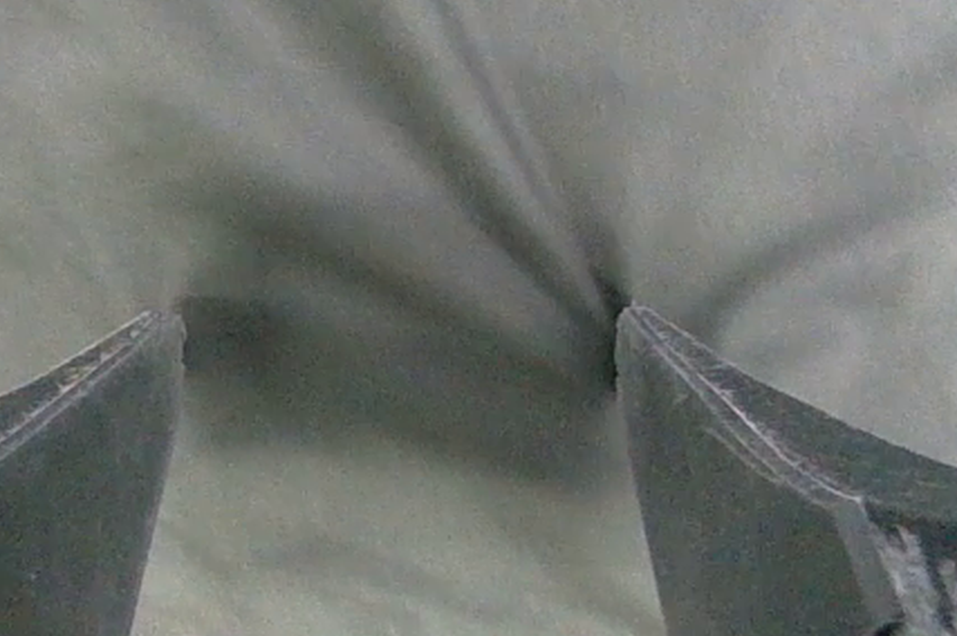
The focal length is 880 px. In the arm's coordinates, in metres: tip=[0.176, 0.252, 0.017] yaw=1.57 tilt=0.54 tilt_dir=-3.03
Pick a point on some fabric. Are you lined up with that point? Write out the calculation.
Fabric: pixel (442, 16)
Spot straight below the gripper: (398, 324)
Gap right in the image ≈ 0.008 m
Gap up in the image ≈ 0.052 m
Image right, in the arm's axes = (cos(yaw), sin(yaw)) = (cos(1.57), sin(1.57)) = (0.001, 1.000)
Image up, in the arm's axes = (-sin(yaw), cos(yaw)) = (-1.000, 0.001)
Move = gap right · image right + gap up · image up = 0.008 · (0.001, 1.000) + 0.052 · (-1.000, 0.001) = (-0.052, 0.008) m
New position = tip + move = (0.176, 0.252) + (-0.052, 0.008) = (0.124, 0.260) m
Length of the move = √((-0.052)² + 0.008²) = 0.053 m
Lined up (within 0.02 m)? 0.053 ≥ 0.02, so no
